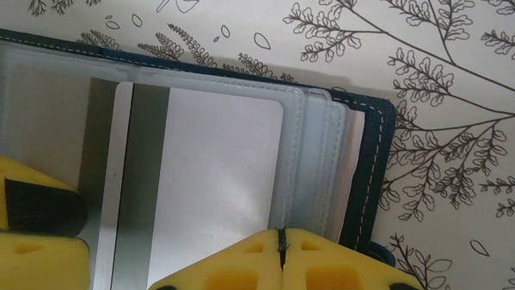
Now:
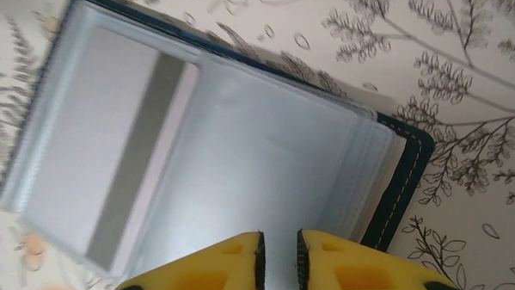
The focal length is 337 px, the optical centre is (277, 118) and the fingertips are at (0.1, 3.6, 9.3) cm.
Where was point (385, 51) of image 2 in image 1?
[355, 48]
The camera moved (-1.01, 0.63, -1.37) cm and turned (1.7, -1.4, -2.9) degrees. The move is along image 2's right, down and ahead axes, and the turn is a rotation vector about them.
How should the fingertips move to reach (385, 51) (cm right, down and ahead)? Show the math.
Match in image 1: (355, 48)
Lens distortion: small
Corrected for the turn = (355, 48) rotated by (-1.7, 1.4, 2.9) degrees = (366, 62)
Shift in x = 366 - 385 = -19 px
Pixels from centre = 366 - 277 = 89 px
Depth = (focal length * move right - pixels from centre * move ahead) / shift = (337 * (-1.01) - 89 * (-1.37)) / (-19) = (-340.37 - (-121.93)) / (-19) = -218.44 / (-19) = 11.5 cm
Right of the camera = (x - centre x) * depth / focal length = (385 - 277) * 11.5 / 337 = 3.7 cm
Down from the camera = (y - centre y) * depth / focal length = (51 - 118) * 11.5 / 337 = -2.3 cm
From the fingertips = (right, down, depth) - fingertips = (3.7, -2.3, 11.5) - (0.1, 3.6, 9.3) = (3.6, -5.9, 2.2) cm
Would the fingertips close on that exact spot? no
